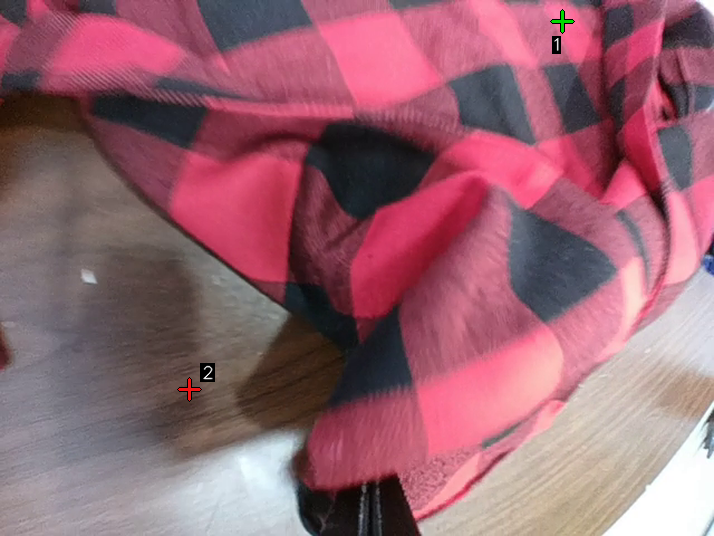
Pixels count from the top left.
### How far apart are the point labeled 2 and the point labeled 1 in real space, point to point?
278 millimeters

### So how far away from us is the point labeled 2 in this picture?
114 millimeters

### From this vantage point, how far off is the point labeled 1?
176 millimeters

